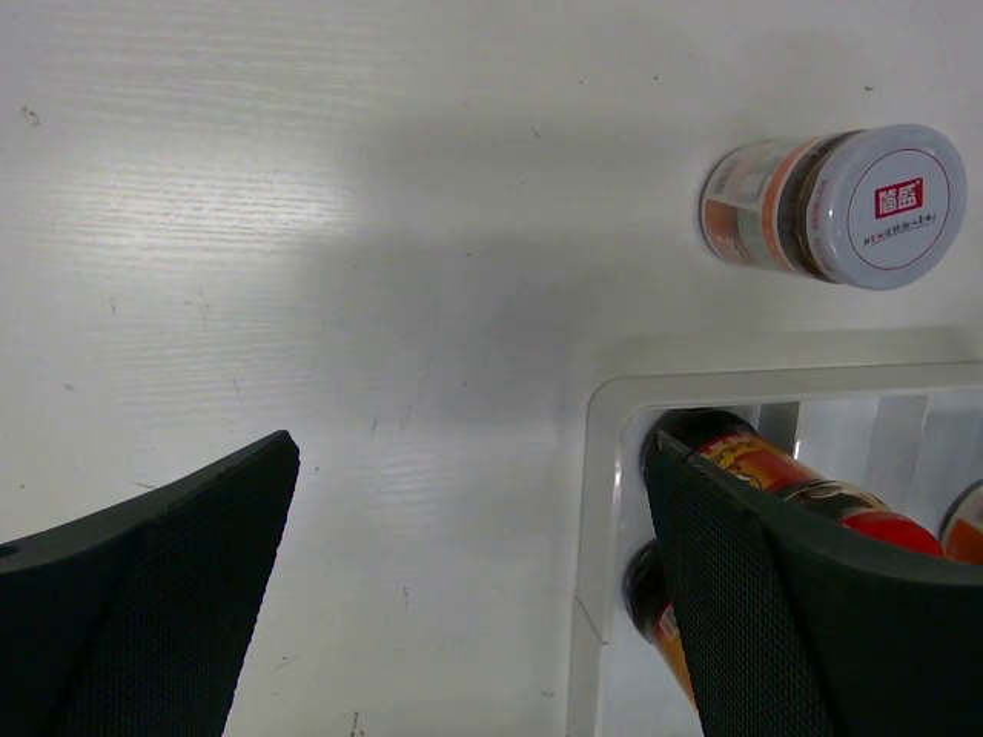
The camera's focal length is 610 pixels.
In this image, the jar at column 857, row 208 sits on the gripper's right.
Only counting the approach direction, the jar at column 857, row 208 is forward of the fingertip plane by 10.8 cm.
